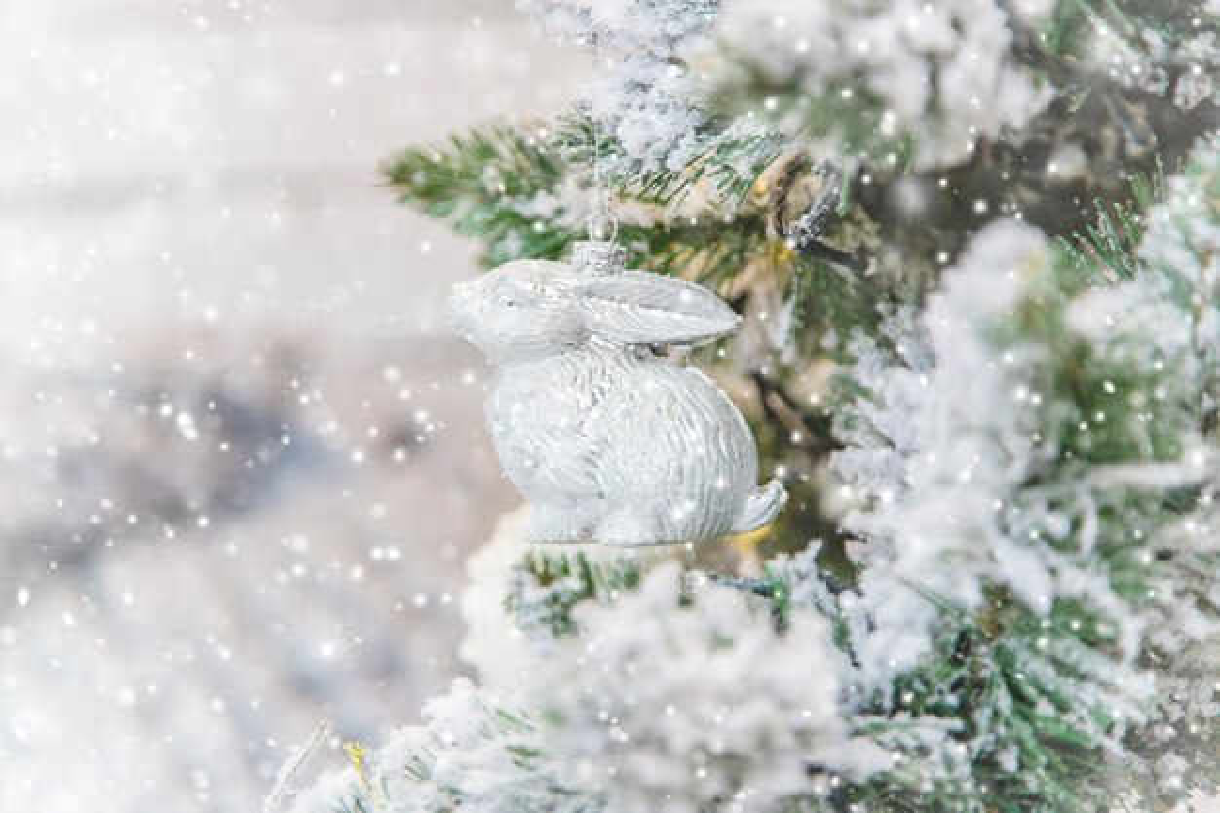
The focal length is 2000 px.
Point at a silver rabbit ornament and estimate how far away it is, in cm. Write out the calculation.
Location: (612, 404)
Edge pixels: (503, 268), (718, 533)
Span in pixels = sqrt((718 - 503)**2 + (533 - 268)**2) = 341 px
Physical span ~ 8.1 cm
Distance from the camera = focal length * physical span / span in pixels = 2000 * 8.1 / 341 = 47.5 cm
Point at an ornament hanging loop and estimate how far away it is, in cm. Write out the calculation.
Location: (603, 195)
Edge pixels: (591, 32), (603, 240)
Span in pixels = sqrt((603 - 591)**2 + (240 - 32)**2) = 208 px
Physical span ~ 5.5 cm
Distance from the camera = focal length * physical span / span in pixels = 2000 * 5.5 / 208 = 52.9 cm
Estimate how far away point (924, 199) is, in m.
0.561
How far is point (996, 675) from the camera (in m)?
0.440
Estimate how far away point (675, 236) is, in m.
0.573
